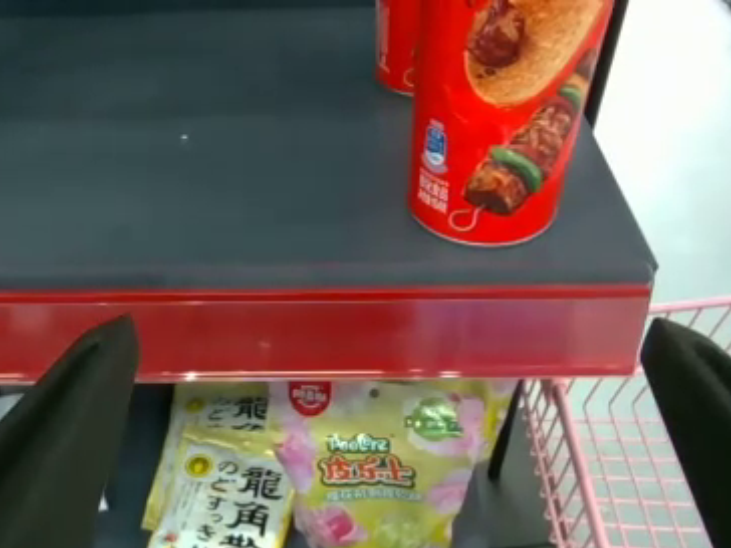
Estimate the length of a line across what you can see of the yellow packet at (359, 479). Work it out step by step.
True size ≈ 15.1 cm
Edge pixels: (290, 479), (468, 479)
Apparent size = 468 - 290 = 178 px
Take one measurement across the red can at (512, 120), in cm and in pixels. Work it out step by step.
True size ≈ 6.3 cm
Edge pixels: (413, 113), (578, 125)
Apparent size = √((578 - 413)² + (125 - 113)²) = 165 px
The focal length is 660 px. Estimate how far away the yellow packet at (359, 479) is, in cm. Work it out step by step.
Depth = focal length · true size / apparent size = 660 · 15.1 / 178 = 56.0 cm
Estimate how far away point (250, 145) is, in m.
0.340
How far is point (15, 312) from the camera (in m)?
0.275
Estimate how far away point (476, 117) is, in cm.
24.2
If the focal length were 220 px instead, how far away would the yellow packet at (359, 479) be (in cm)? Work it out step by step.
Depth = focal length · true size / apparent size = 220 · 15.1 / 178 = 18.7 cm
